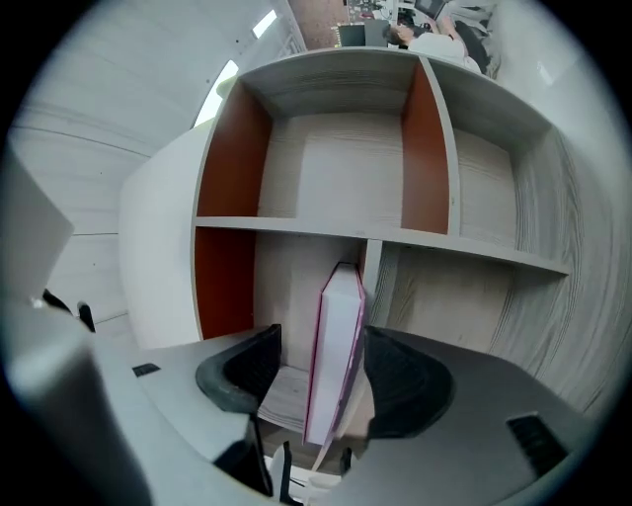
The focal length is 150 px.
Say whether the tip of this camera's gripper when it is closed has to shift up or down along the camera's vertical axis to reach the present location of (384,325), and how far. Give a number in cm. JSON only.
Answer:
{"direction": "down", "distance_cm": 7.4}

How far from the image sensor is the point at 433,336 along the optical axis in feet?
0.73

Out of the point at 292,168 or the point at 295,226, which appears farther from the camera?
the point at 292,168

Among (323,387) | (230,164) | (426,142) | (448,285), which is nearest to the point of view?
(323,387)

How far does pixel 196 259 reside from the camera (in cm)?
16.4

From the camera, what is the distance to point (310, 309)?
270 millimetres

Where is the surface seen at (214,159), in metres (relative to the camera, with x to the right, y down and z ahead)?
(-0.142, -0.131, 0.161)

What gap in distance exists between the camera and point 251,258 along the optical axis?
27.4 cm

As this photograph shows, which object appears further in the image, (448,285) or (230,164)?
(448,285)

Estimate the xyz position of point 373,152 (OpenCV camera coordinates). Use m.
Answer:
(0.093, -0.172, 0.215)

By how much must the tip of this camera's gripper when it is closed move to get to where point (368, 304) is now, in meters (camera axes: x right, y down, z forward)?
(0.049, -0.011, 0.013)

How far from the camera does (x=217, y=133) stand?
151 mm

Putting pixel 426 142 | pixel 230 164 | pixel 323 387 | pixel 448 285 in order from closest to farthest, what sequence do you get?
1. pixel 323 387
2. pixel 426 142
3. pixel 230 164
4. pixel 448 285

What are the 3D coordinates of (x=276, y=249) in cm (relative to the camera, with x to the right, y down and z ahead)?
(-7.8, -1.0, 27.4)

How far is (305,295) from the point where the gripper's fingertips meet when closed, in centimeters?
16.5

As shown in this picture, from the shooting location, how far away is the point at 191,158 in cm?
33.6

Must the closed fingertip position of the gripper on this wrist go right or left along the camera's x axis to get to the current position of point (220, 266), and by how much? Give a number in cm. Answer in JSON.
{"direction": "left", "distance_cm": 14.3}

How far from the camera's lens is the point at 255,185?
249 millimetres

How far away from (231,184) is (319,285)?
221 millimetres

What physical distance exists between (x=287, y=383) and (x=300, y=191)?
0.38 meters

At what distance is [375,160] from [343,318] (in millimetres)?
246

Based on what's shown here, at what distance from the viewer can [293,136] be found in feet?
0.80

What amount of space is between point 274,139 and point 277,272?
266mm

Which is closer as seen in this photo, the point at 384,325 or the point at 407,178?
the point at 407,178

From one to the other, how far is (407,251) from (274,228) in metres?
0.21

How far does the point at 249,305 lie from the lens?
0.933ft

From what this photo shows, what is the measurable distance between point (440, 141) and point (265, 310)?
37.7cm
